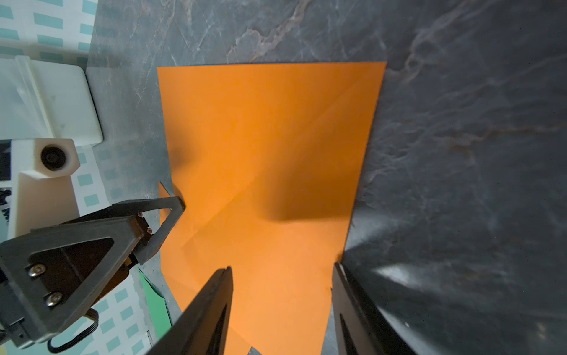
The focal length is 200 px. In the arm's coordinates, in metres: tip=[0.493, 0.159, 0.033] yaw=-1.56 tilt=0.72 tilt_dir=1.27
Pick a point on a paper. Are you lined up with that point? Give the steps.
Paper: at (270, 139)
Spot straight below the gripper: (304, 261)
Offset right in the image ≈ -0.023 m
Offset up in the image ≈ 0.061 m
Image right, in the arm's axes = (cos(yaw), sin(yaw)) = (cos(-1.56), sin(-1.56)) = (0.011, -1.000)
Image up, in the arm's axes = (-sin(yaw), cos(yaw)) = (1.000, 0.011)
Move = offset right × image right + offset up × image up = -0.023 × (0.011, -1.000) + 0.061 × (1.000, 0.011) = (0.061, 0.024) m
Goal = tip + move = (0.493, 0.159) + (0.061, 0.024) = (0.554, 0.183) m
Distance to move = √(0.061² + 0.024²) = 0.066 m
Lined up (within 0.02 m)? 0.066 ≥ 0.02, so no
